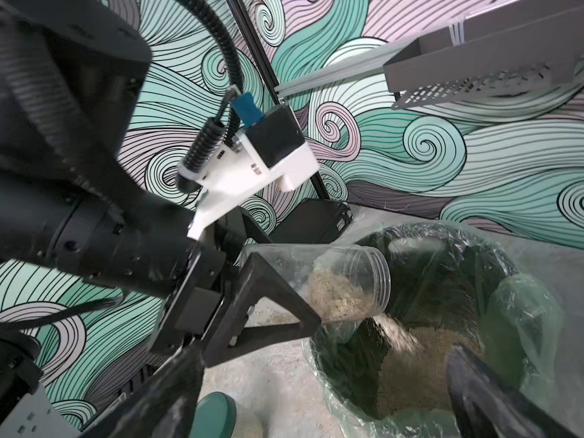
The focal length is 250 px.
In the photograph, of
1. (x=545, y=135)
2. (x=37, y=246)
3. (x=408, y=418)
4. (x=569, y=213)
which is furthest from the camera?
(x=569, y=213)

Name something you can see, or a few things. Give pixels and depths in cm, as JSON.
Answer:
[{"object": "liner", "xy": [417, 363], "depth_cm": 36.3}]

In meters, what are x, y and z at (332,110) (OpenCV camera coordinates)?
(0.116, -0.282, 0.674)

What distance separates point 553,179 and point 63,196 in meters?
0.62

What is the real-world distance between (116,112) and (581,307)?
0.60 meters

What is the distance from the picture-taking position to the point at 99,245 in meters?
0.14

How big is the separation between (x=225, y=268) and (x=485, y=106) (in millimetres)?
504

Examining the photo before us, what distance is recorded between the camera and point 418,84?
0.32 meters

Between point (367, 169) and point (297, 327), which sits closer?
point (297, 327)

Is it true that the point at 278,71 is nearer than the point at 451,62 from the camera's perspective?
No

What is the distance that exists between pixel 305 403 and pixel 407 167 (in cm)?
53.2

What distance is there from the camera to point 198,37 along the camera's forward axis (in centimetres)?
65.3

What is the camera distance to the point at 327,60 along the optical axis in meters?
0.58

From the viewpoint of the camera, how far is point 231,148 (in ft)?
0.53

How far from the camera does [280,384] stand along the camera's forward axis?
0.49 meters

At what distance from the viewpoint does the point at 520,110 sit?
0.37 meters

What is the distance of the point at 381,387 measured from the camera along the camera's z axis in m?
0.37

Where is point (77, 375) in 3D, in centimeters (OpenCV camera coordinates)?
(-50.5, 34.5, 64.7)
